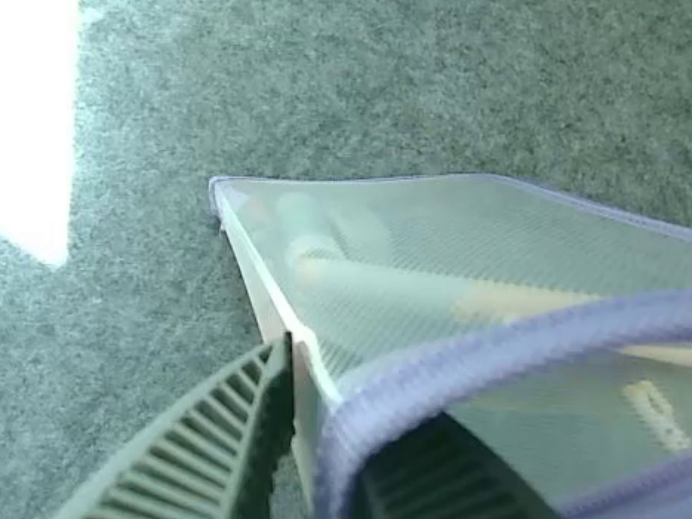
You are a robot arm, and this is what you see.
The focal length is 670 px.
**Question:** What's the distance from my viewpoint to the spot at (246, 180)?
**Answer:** 29.0 centimeters.

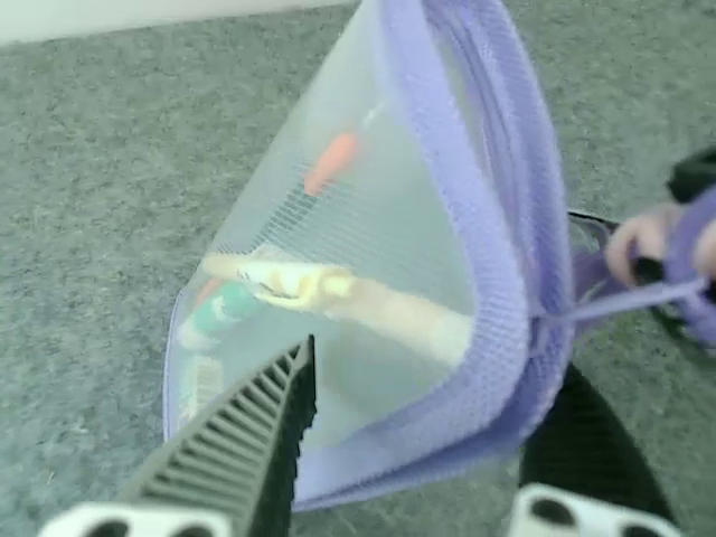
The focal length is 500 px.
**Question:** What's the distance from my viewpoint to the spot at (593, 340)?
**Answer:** 30.9 centimeters.

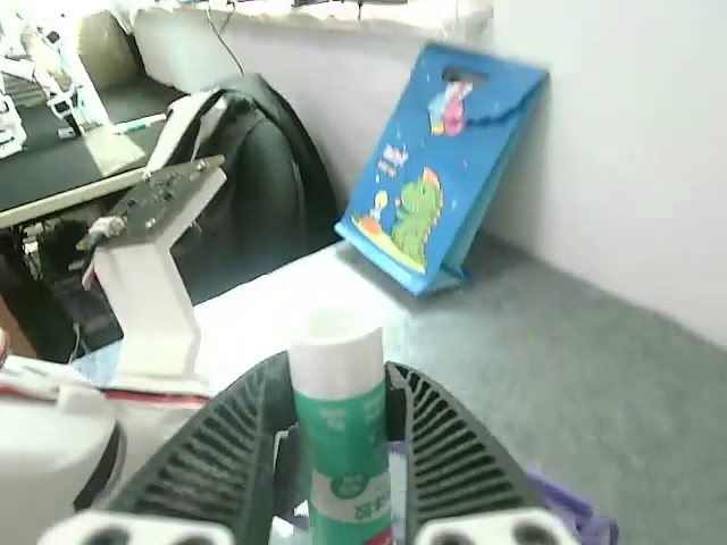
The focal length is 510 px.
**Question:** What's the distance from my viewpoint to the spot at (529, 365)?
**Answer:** 49.0 centimeters.

